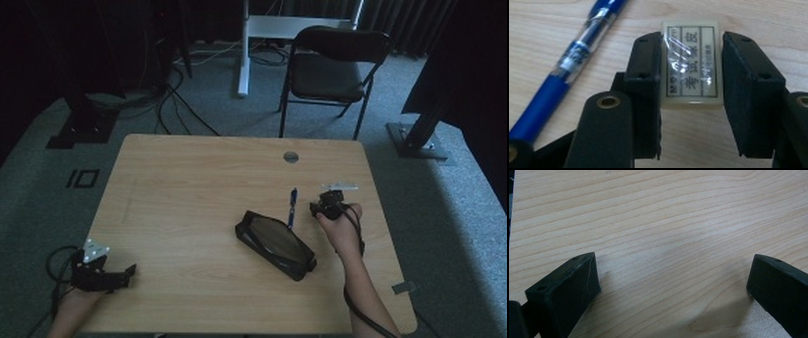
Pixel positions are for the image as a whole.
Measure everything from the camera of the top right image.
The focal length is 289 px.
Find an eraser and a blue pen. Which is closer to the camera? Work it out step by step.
Eraser: at (691, 60), depth ~ 10.0 cm
Blue pen: at (587, 36), depth ~ 14.6 cm
Comparison: 10.0 < 14.6
Closer to the camera: eraser
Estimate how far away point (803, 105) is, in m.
0.069
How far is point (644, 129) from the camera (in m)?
0.079
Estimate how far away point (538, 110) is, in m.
0.132
